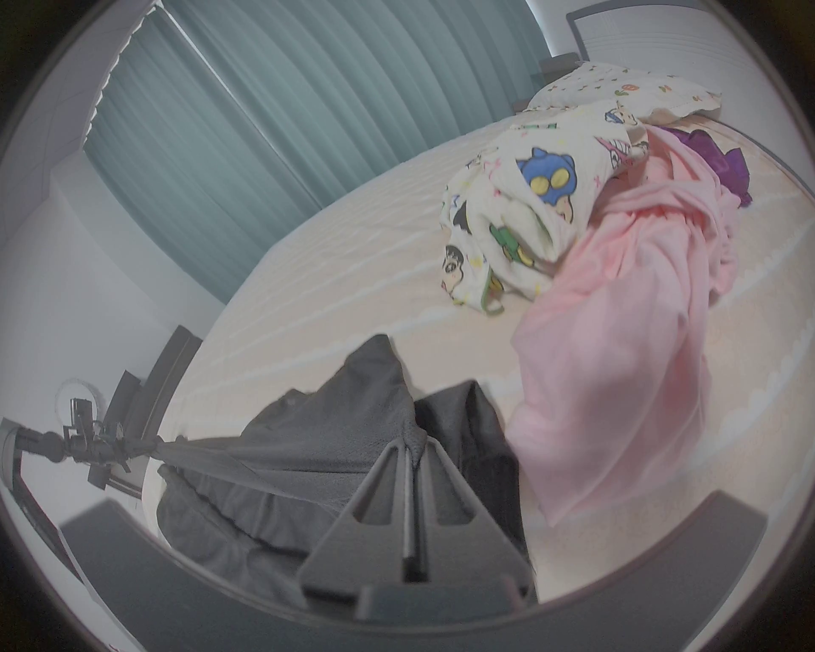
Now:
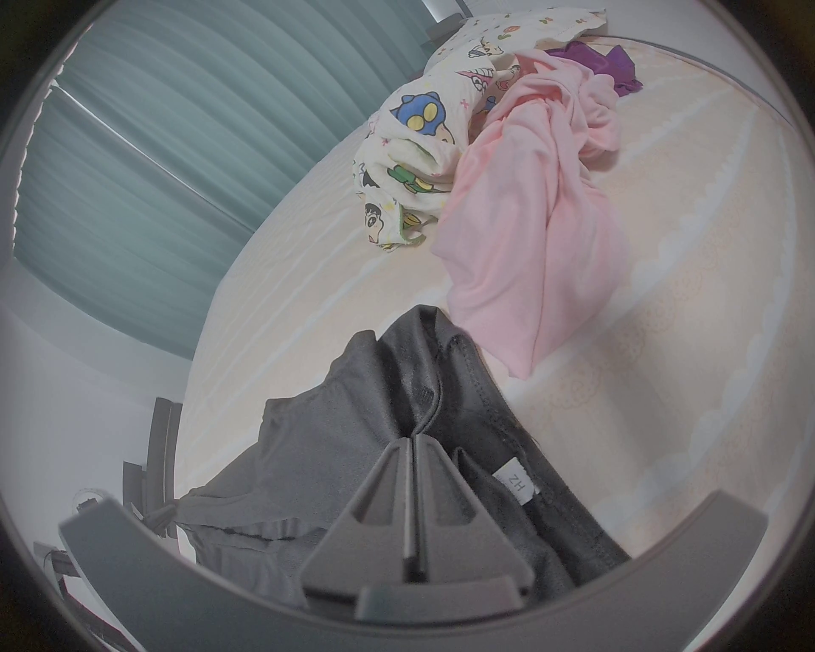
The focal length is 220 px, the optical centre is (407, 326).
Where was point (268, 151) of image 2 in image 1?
[357, 135]
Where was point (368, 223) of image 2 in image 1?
[446, 267]
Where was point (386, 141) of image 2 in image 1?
[500, 194]
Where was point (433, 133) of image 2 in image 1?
[554, 202]
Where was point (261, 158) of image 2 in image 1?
[348, 141]
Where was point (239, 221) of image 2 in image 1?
[310, 193]
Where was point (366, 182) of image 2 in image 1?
[457, 222]
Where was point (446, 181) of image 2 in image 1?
[552, 264]
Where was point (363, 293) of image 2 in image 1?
[419, 344]
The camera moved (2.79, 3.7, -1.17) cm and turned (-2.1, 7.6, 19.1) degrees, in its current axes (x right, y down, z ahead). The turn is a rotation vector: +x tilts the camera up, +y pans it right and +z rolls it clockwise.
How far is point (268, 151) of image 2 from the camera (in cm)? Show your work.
In image 1: (357, 135)
Lens distortion: too large to triangulate
Depth ≈ 91.1 cm
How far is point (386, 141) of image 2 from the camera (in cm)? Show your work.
In image 1: (500, 194)
Lens distortion: too large to triangulate
Depth ≈ 13.8 cm
